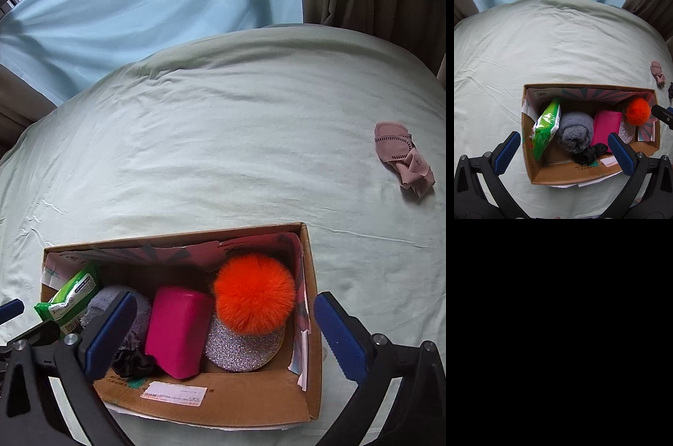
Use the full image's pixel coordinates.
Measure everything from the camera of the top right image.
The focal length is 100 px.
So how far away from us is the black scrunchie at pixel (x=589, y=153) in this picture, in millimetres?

183 millimetres

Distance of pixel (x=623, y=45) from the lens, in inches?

11.9 inches

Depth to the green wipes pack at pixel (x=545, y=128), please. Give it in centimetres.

15.4 centimetres

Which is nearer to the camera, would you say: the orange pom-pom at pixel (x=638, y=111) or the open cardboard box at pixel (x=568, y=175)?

the open cardboard box

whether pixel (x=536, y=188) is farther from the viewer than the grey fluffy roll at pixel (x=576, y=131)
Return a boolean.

true

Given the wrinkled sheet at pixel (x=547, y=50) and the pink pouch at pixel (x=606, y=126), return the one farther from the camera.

the wrinkled sheet

